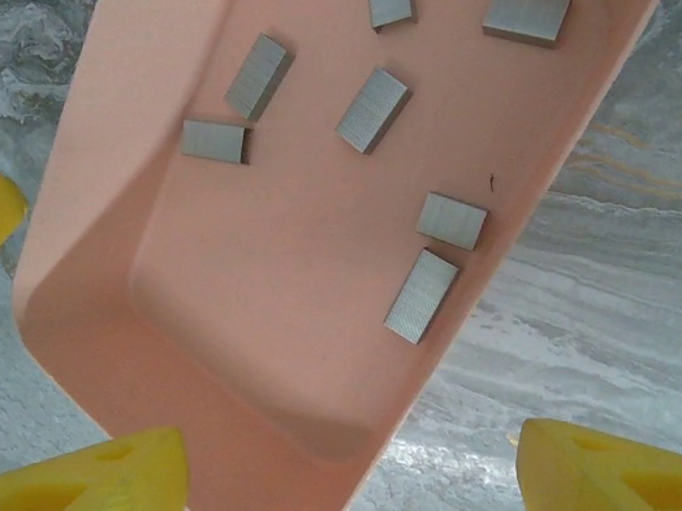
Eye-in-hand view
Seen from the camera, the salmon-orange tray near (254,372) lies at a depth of 18.4 cm.
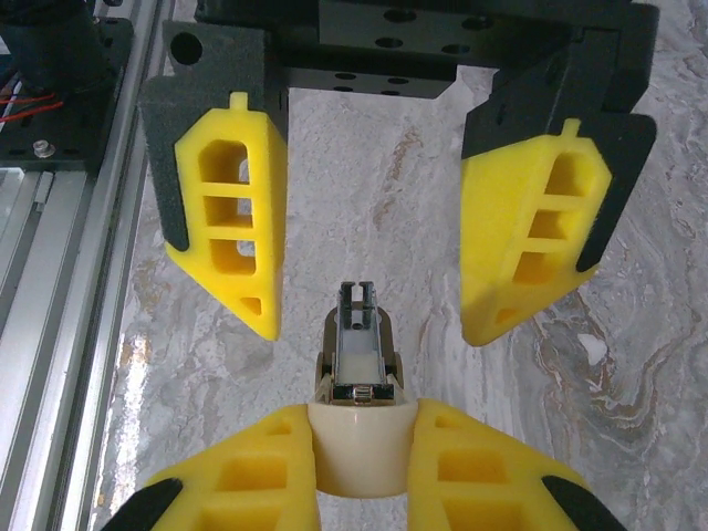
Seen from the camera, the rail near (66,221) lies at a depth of 28.9 cm.
